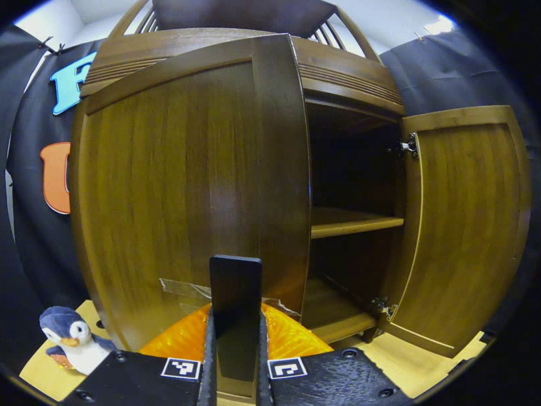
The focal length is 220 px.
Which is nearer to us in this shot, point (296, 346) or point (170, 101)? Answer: I'd say point (296, 346).
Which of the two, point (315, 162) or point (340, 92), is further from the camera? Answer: It would be point (315, 162).
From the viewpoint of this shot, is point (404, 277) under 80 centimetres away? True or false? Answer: true
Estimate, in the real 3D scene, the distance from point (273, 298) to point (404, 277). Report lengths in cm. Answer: ~33.8 centimetres
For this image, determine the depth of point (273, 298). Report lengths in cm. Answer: About 13.7 centimetres from the camera.
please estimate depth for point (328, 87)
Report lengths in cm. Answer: It's 27.2 centimetres away.
